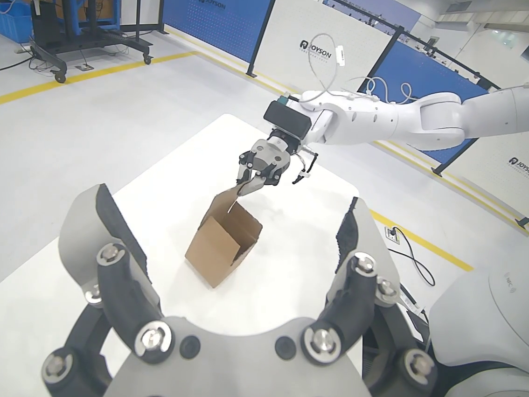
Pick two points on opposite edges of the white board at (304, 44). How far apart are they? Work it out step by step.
Physical size: about 134.9 cm
Endpoints: (266, 28), (368, 73)
Apparent size = sqrt((368 - 266)^2 + (73 - 28)^2) = 111 px
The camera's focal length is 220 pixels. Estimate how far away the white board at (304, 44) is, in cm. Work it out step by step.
Distance = focal length * physical size / apparent size = 220 * 134.9 / 111 = 267.4 cm
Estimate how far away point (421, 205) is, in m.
2.160
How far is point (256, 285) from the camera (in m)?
0.437
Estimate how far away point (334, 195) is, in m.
0.755
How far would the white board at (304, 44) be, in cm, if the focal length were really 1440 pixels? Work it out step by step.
Distance = focal length * physical size / apparent size = 1440 * 134.9 / 111 = 1750.1 cm
